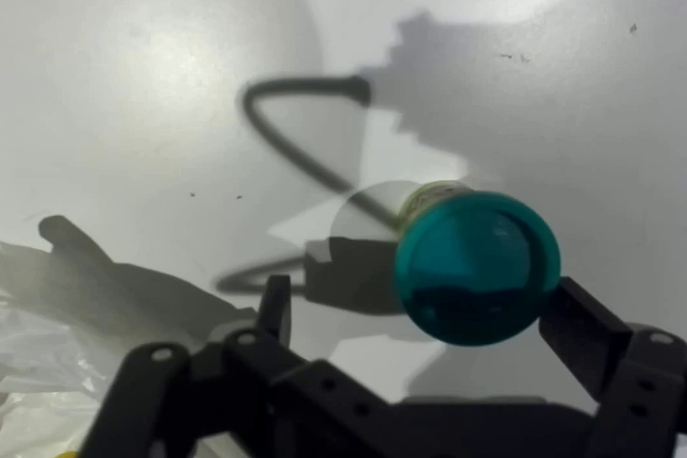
- Determine whether the teal lid is wider than 2 cm. Answer in JSON.
- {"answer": true}
- what depth is the teal lid at
Use centimetres. Answer in JSON.
- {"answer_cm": 15.0}
